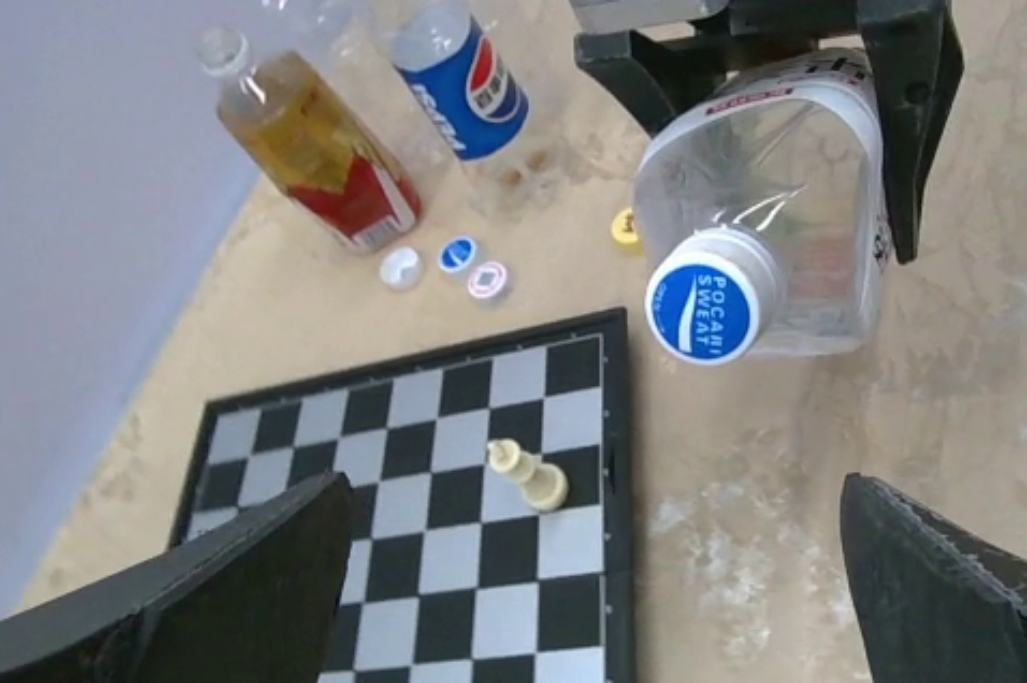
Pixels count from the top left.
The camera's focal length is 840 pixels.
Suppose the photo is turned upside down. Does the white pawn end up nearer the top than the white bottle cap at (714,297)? Yes
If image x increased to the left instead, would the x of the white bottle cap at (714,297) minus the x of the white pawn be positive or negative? Negative
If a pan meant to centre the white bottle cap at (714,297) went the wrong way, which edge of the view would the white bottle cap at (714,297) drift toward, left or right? Right
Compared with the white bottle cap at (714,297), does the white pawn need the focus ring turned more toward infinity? Yes
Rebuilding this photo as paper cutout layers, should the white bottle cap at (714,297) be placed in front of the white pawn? Yes
